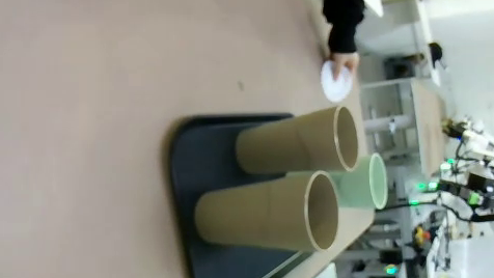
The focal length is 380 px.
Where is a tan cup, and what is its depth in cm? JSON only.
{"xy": [289, 213], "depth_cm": 37.0}
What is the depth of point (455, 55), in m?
4.31
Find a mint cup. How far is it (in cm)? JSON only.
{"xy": [362, 185], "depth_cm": 55.5}
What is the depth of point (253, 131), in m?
0.51
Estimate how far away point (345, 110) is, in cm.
48.1
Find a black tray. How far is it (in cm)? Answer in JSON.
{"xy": [230, 277], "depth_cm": 50.2}
